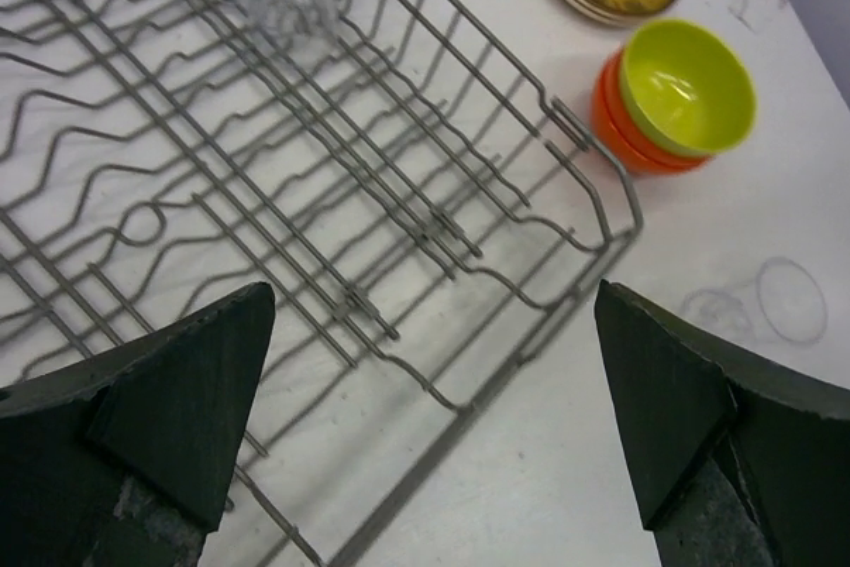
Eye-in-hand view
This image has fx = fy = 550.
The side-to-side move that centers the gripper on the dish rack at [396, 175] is four centimetres left.
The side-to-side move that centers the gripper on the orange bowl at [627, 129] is thirteen centimetres right.
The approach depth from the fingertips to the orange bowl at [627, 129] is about twenty-four centimetres.
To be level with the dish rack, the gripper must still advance twenty-one centimetres.
